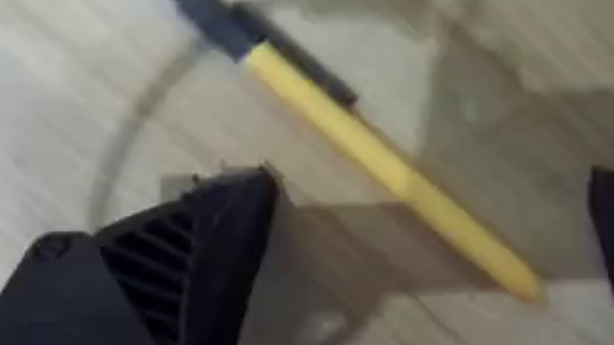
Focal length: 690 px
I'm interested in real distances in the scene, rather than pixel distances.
What is the distance between the spot at (x=143, y=135) and the spot at (x=336, y=57), measured point to point? Roughly 62 millimetres in a straight line.
please estimate depth for the yellow-barrelled pen seen at (x=353, y=135) About 201 millimetres from the camera.
In this picture, how far from the camera is the spot at (x=336, y=57)? That's 203 millimetres.
Work out how far the yellow-barrelled pen seen at (x=353, y=135) is from the spot at (x=387, y=245). Somewhere around 37 millimetres.
Report the depth value at the spot at (x=228, y=112). Looks like 212 millimetres.
What's the z-distance of the spot at (x=370, y=344) from the camera? Maybe 220 millimetres.
please estimate depth for the spot at (x=82, y=188) Around 223 millimetres.
Please report the distance between the lens and the spot at (x=114, y=76). That's 214 millimetres.
